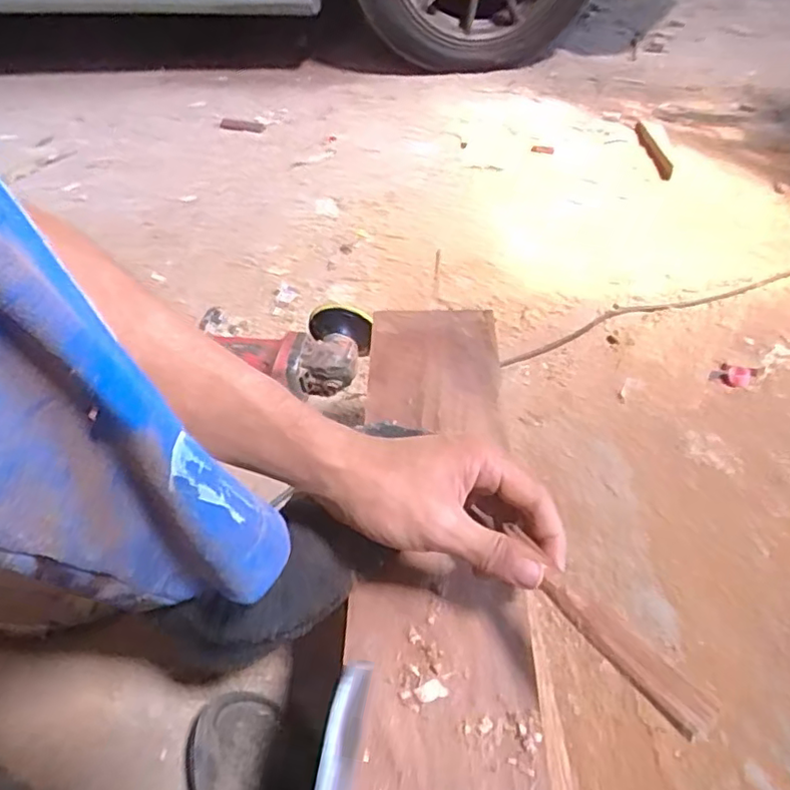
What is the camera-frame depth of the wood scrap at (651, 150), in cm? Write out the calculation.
Edge pixels: (636, 121), (671, 178)
Real size across the view: about 13.0 cm
Size in pixels = sqrt((671 - 636)^2 + (178 - 121)^2) = 67 px
Focal length: about 620 px
Distance from the camera = focal length * real size / size in pixels = 620 * 13.0 / 67 = 120.3 cm
